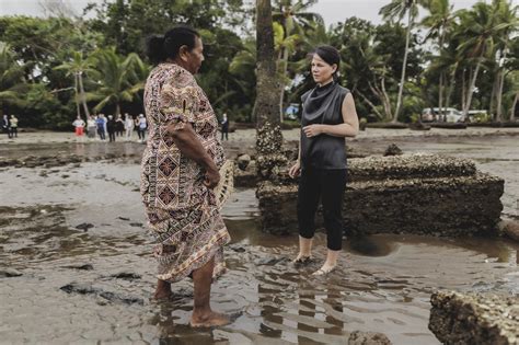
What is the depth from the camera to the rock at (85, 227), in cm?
593.2
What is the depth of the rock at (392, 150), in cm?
1006.2
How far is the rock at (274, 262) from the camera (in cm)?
430.1
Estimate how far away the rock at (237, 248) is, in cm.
480.9
